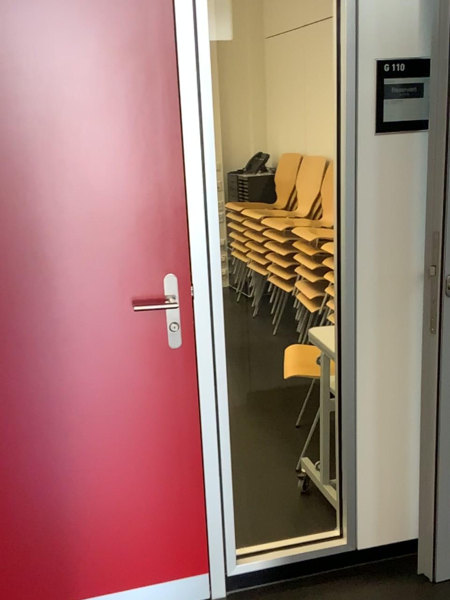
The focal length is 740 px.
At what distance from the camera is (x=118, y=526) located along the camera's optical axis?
2.34 meters

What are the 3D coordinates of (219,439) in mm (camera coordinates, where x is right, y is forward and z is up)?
(-17, 2345, -440)

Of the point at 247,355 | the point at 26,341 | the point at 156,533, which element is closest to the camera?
the point at 26,341

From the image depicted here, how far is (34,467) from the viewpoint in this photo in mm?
2221

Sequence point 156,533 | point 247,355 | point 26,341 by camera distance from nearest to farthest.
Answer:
point 26,341, point 156,533, point 247,355

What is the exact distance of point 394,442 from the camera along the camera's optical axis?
2.52 metres

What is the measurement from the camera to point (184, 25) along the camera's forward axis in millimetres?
2014

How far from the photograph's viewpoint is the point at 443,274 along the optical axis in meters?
2.37

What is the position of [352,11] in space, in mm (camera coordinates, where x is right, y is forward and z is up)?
(371, 2172, 836)

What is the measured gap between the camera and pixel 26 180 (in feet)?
6.65

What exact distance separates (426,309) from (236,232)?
216 cm

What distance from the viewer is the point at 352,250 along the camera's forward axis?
2.32 meters

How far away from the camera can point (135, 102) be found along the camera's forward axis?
6.73 ft

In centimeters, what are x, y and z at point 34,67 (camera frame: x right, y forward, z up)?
(-49, 197, 60)

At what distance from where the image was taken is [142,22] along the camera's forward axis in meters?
2.00

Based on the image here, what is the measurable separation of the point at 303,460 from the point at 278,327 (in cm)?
166

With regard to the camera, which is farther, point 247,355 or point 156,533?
point 247,355

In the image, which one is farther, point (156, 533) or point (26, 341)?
point (156, 533)

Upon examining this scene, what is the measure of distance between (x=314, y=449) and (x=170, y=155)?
5.26ft

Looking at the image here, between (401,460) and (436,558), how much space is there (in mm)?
346

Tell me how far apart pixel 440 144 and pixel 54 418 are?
1407 mm

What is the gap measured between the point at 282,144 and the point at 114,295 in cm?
197
